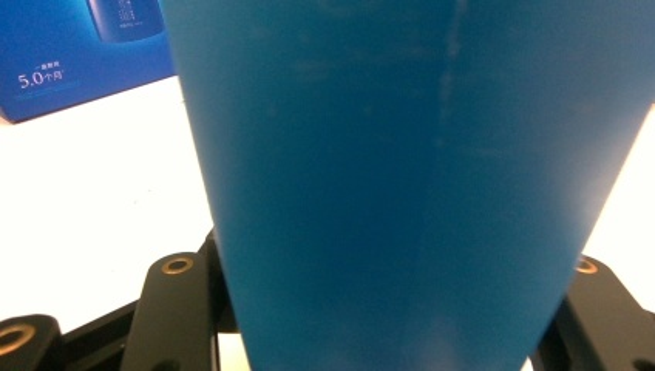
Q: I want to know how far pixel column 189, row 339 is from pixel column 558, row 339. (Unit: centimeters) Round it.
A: 7 centimeters.
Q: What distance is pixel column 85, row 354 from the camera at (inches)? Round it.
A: 3 inches.
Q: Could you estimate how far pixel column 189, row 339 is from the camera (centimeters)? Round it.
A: 6 centimeters.
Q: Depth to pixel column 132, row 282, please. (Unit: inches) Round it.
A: 6 inches.
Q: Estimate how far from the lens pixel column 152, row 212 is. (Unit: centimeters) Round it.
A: 19 centimeters.
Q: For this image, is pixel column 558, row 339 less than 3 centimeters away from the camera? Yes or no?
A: No.
